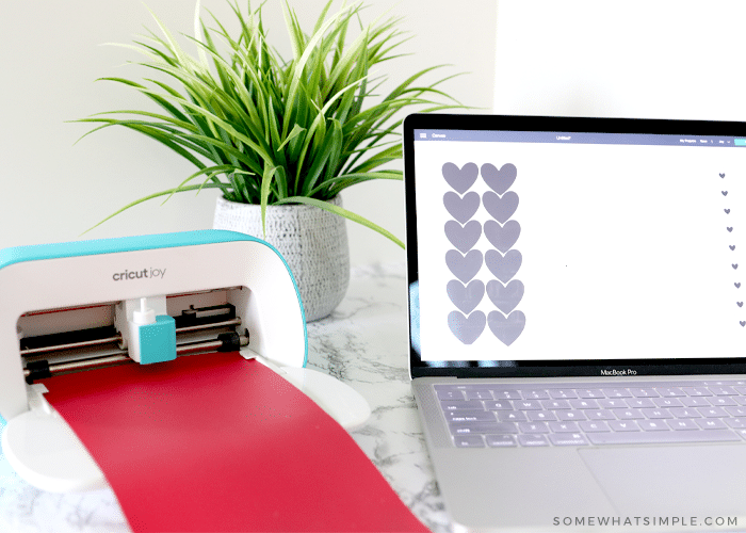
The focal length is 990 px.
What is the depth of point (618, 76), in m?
0.90
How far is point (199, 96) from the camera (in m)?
0.81
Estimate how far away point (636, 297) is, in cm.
73.6
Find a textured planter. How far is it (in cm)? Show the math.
Pixel: (299, 247)
Opposite edges: (220, 197), (346, 286)
Span in the image = sqrt((346 - 220)^2 + (286 - 197)^2) = 154 px
True span: about 13.1 cm
Distance = focal length * true span / span in the image = 990 * 13.1 / 154 = 84.2 cm
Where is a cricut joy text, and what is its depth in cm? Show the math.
Pixel: (139, 274)
Opposite edges: (112, 276), (165, 272)
Span in the image = sqrt((165 - 112)^2 + (276 - 272)^2) = 53 px
True span: about 3.6 cm
Distance = focal length * true span / span in the image = 990 * 3.6 / 53 = 67.2 cm
